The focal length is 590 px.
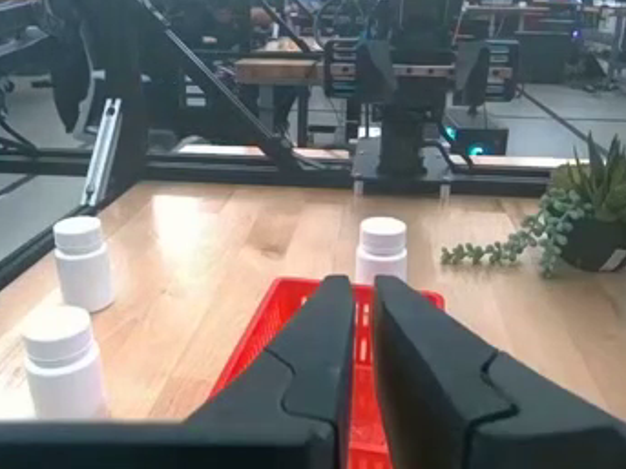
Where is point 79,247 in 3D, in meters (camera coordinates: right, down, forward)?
(-0.178, 0.010, 0.450)

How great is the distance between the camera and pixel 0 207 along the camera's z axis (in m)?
0.757

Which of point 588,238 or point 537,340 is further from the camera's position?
point 588,238

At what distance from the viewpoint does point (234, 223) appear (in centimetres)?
64.6

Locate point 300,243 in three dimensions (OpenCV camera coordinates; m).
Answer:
(-0.013, 0.009, 0.601)

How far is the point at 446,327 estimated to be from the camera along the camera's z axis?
3.27 inches

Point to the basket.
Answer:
[296,312]

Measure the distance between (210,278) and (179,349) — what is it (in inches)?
4.38

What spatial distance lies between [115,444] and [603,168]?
55.4cm

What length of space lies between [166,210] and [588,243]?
1.448ft

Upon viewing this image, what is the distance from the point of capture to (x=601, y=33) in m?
3.794

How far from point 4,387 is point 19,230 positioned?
1.121ft

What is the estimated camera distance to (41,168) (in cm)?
79.1

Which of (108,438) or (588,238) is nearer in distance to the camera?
(108,438)

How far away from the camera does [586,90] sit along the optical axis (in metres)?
3.993

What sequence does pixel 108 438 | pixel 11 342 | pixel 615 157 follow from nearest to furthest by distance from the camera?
pixel 108 438, pixel 11 342, pixel 615 157

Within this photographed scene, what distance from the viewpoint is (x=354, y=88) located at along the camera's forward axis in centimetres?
59.0

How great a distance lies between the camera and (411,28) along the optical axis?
1.858ft
